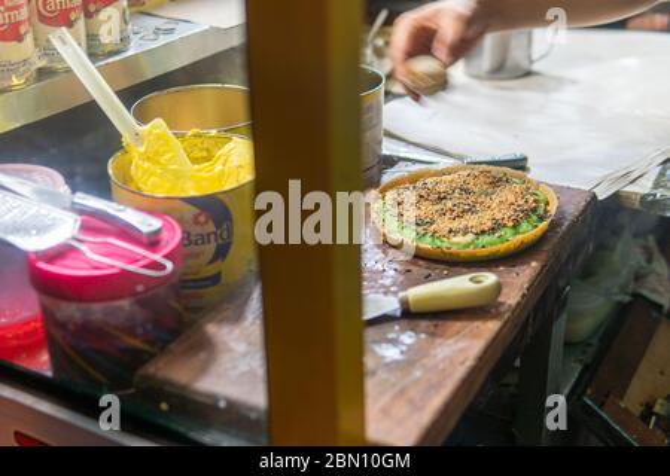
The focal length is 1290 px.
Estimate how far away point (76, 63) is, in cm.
134.2
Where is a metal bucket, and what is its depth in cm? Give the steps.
Pixel: (201, 235)
Edges: (122, 150), (246, 283)
Apparent size = √((246 − 122)² + (283 − 150)²) = 182 px
Actual size ≈ 16.8 cm
Depth = focal length × actual size / apparent size = 1290 × 16.8 / 182 = 119.1 cm
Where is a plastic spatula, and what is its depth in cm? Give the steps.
Pixel: (101, 91)
Edges: (52, 33), (183, 165)
Apparent size = √((183 − 52)² + (165 − 33)²) = 186 px
Actual size ≈ 19.2 cm
Depth = focal length × actual size / apparent size = 1290 × 19.2 / 186 = 133.2 cm
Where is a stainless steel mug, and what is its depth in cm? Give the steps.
Pixel: (501, 55)
Edges: (465, 67), (532, 45)
Apparent size = √((532 − 465)² + (67 − 45)²) = 71 px
Actual size ≈ 10.9 cm
Depth = focal length × actual size / apparent size = 1290 × 10.9 / 71 = 198.0 cm
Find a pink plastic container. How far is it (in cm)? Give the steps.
Pixel: (107, 304)
Edges: (72, 381), (158, 216)
Apparent size = √((158 − 72)² + (381 − 216)²) = 186 px
Actual size ≈ 16.4 cm
Depth = focal length × actual size / apparent size = 1290 × 16.4 / 186 = 113.7 cm
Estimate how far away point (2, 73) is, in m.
1.328
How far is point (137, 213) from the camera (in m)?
1.173
